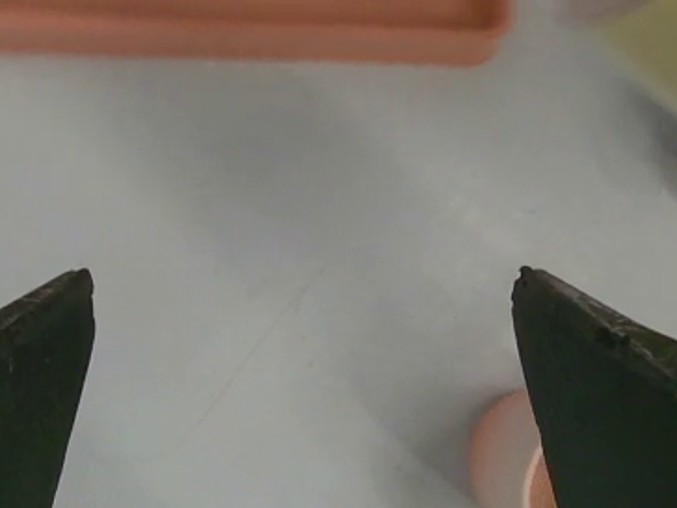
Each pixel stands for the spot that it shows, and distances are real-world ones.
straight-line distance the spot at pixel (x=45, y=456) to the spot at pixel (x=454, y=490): 369 mm
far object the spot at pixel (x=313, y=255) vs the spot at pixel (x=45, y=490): The spot at pixel (x=313, y=255)
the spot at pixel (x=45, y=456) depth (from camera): 123 mm
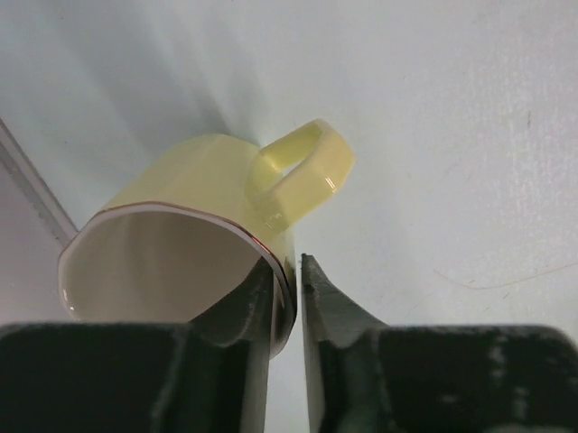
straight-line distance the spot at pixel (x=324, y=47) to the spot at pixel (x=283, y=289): 133 mm
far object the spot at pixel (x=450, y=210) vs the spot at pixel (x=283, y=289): The spot at pixel (x=450, y=210)
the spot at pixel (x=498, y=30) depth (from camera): 177 mm
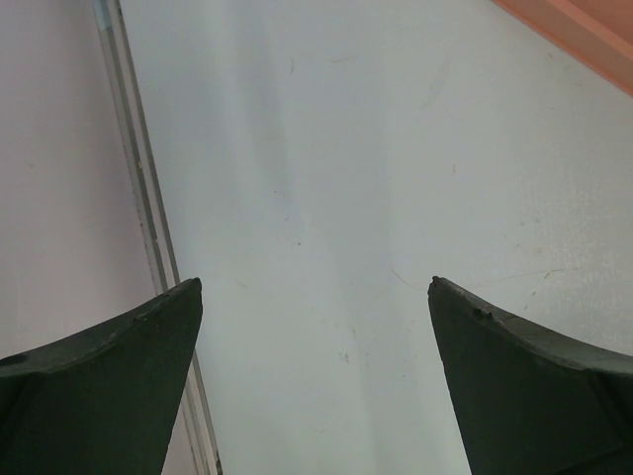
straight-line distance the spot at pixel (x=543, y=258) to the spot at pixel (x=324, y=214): 202 mm
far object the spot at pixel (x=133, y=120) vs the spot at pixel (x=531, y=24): The spot at pixel (x=133, y=120)
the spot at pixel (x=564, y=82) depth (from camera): 315 mm
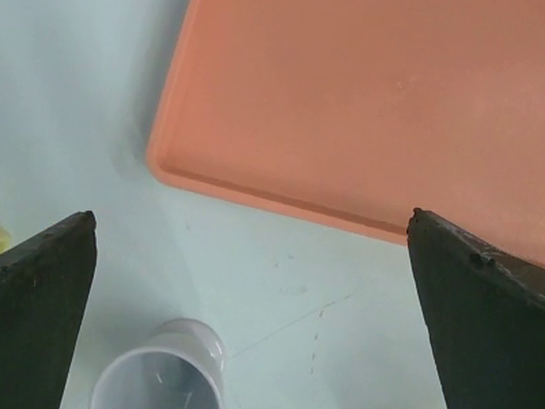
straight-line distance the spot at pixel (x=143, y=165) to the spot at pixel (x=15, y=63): 135 mm
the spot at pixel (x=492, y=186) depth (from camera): 405 mm
